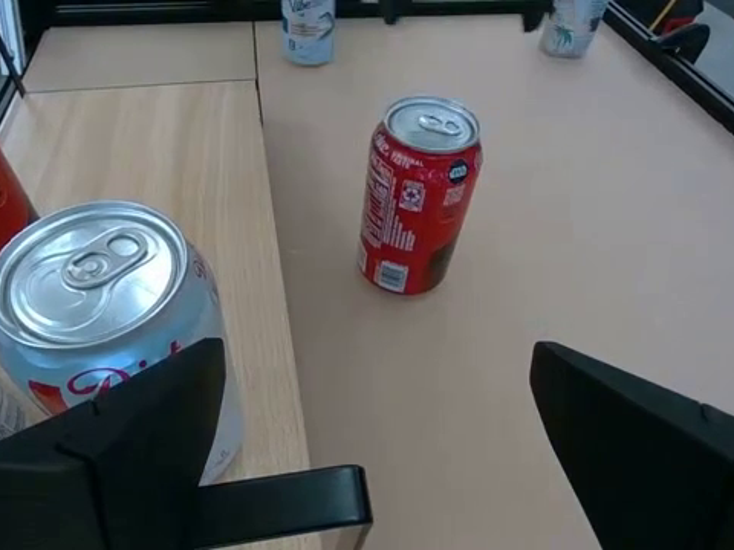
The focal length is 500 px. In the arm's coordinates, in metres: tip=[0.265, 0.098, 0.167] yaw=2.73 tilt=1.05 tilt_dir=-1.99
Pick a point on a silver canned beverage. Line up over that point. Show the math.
Silver canned beverage: pixel (103, 298)
Where the gripper would land: (346, 543)
Gap right in the image: about -0.077 m
Gap up in the image: about 0.031 m
Image right, in the arm's axes = (cos(yaw), sin(yaw)) = (cos(2.73), sin(2.73)) = (-0.916, 0.400)
Image up, in the arm's axes = (-sin(yaw), cos(yaw)) = (-0.400, -0.916)
Move = gap right * image right + gap up * image up = -0.077 * (-0.916, 0.400) + 0.031 * (-0.400, -0.916) = (0.058, -0.059) m
New position = tip + move = (0.265, 0.098) + (0.058, -0.059) = (0.323, 0.039) m
Distance to move = sqrt(0.058^2 + (-0.059)^2) = 0.083 m
Lined up before moving (within 0.02 m)? 0.083 >= 0.02, so no
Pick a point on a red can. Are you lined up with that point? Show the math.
Red can: pixel (425, 147)
Where the gripper would land: (346, 543)
Gap right in the image: about 0.040 m
Gap up in the image: about 0.170 m
Image right, in the arm's axes = (cos(yaw), sin(yaw)) = (cos(2.73), sin(2.73)) = (-0.916, 0.400)
Image up, in the arm's axes = (-sin(yaw), cos(yaw)) = (-0.400, -0.916)
Move = gap right * image right + gap up * image up = 0.040 * (-0.916, 0.400) + 0.170 * (-0.400, -0.916) = (-0.105, -0.140) m
New position = tip + move = (0.265, 0.098) + (-0.105, -0.140) = (0.160, -0.042) m
Distance to move = sqrt((-0.105)^2 + (-0.140)^2) = 0.175 m
Lined up (within 0.02 m)? 0.175 >= 0.02, so no
